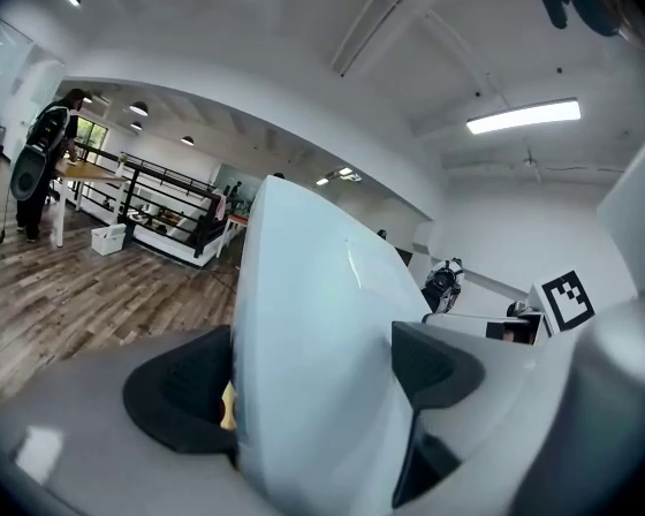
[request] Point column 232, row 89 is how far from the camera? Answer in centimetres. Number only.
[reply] 153.8
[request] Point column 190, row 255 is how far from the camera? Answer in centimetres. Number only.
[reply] 209.5
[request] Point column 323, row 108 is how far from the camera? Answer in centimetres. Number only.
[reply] 199.5
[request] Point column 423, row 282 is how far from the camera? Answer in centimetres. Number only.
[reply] 321.7
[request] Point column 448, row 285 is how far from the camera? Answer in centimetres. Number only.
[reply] 231.8
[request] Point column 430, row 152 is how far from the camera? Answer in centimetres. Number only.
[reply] 272.2
